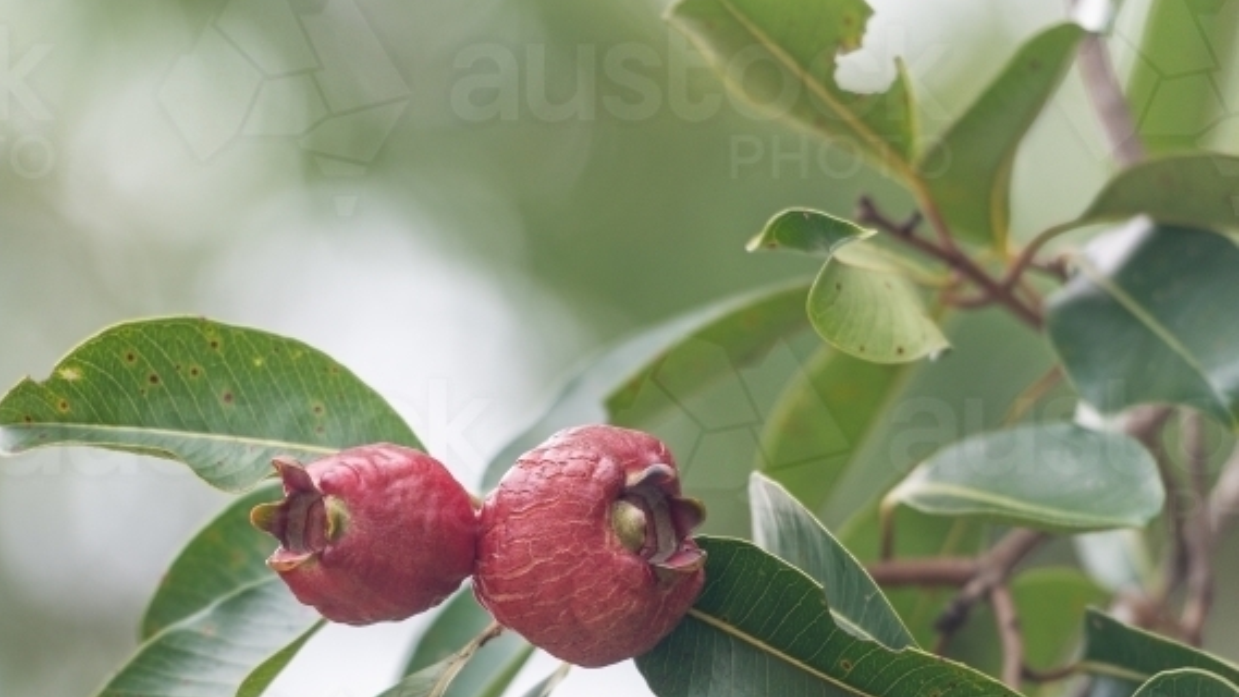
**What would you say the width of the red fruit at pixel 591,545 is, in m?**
0.053 m wide.

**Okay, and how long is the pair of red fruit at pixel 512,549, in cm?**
Around 10.1 cm, longest side.

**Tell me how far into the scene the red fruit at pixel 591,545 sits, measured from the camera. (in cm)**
Approximately 63.9 cm.

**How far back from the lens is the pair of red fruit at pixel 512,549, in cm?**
Around 64.4 cm.

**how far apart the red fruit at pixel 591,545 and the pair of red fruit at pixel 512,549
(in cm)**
I get 1.8 cm.

